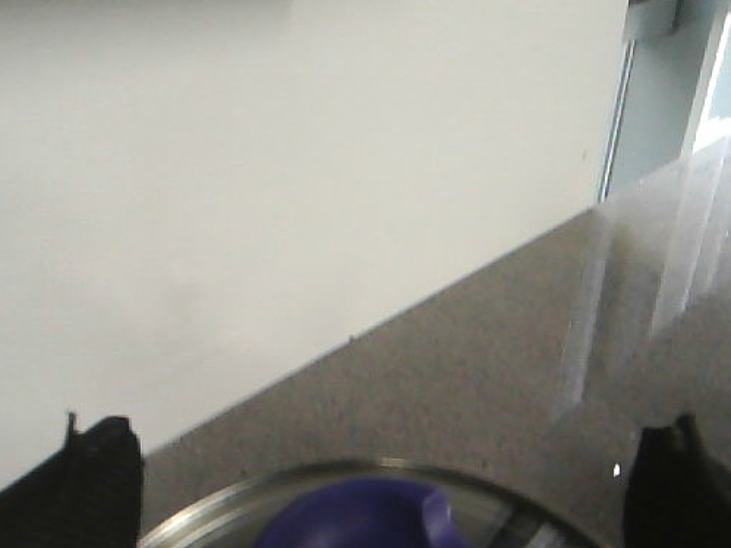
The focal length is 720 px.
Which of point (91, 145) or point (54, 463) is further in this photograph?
point (91, 145)

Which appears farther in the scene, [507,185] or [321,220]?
[507,185]

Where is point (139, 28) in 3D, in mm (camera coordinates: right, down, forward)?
(-108, -118, 354)

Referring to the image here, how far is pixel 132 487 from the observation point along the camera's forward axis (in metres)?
0.106

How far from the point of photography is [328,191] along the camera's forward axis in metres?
0.482

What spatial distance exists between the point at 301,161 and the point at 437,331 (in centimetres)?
18.9

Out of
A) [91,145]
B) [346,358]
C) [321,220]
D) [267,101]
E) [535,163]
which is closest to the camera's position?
[91,145]

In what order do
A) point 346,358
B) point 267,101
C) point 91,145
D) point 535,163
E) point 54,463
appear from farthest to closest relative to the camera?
point 535,163, point 346,358, point 267,101, point 91,145, point 54,463

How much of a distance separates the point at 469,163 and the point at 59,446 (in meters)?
0.356

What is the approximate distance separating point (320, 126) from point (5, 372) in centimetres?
22.4

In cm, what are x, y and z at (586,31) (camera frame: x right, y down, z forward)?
(19.3, -21.2, 62.5)

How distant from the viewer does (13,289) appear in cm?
35.9

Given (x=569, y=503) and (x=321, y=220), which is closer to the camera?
(x=569, y=503)

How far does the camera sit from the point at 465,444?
1.524 ft

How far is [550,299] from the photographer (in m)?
0.612

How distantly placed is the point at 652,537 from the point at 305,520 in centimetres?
9.0

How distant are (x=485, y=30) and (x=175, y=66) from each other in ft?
0.836

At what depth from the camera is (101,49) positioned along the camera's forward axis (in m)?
0.345

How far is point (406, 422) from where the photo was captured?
0.480m

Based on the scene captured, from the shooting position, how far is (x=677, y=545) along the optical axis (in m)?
0.097

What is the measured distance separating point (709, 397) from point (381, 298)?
0.249m

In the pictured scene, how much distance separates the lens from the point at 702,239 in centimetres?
71.4

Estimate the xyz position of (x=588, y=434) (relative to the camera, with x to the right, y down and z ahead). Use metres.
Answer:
(0.148, 0.106, 0.476)
